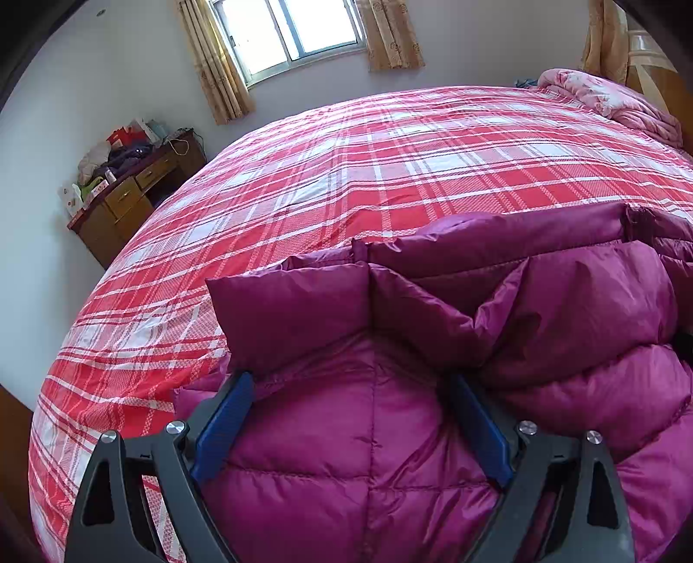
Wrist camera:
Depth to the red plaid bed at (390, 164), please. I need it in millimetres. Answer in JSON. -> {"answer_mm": 287}
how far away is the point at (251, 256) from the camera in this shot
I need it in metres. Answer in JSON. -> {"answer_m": 0.234}
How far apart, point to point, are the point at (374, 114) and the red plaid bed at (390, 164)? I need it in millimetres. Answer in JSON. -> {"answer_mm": 382}
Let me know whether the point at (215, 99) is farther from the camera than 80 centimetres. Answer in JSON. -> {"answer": true}
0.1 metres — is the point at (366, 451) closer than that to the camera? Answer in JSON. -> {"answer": true}
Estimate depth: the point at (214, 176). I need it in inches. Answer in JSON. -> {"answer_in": 21.3}
